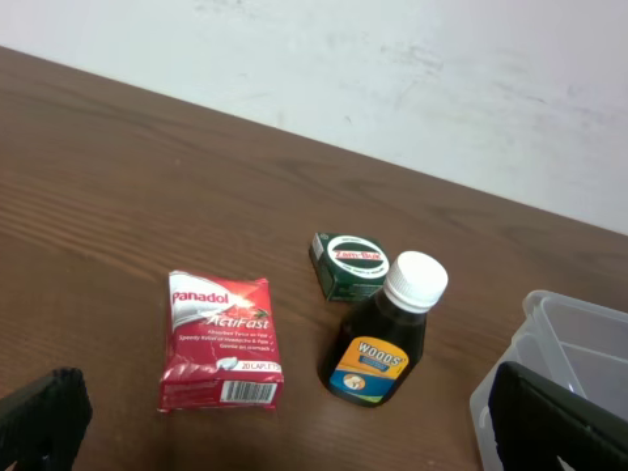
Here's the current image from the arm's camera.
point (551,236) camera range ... 0.592 meters.
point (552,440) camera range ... 0.078 meters.
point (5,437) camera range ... 0.064 meters.
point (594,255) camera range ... 0.582 meters.
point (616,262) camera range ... 0.584 meters.
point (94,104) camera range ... 0.521 meters.
